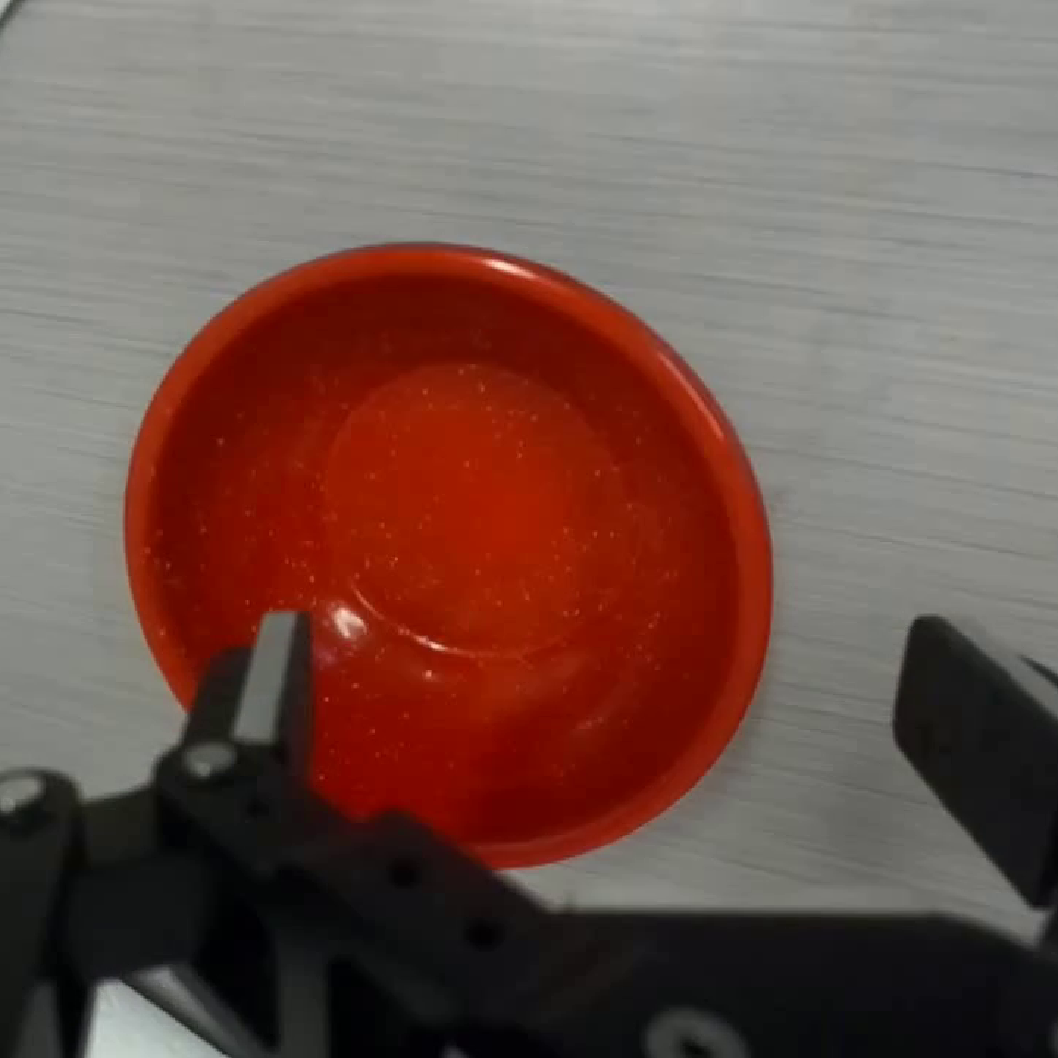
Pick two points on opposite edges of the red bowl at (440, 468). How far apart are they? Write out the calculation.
True span ≈ 16.0 cm
Opposite edges: (181, 357), (735, 728)
Span in pixels = √((735 − 181)² + (728 − 357)²) = 667 px
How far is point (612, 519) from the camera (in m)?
0.298
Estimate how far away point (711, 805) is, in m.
0.328
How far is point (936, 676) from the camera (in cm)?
15.2
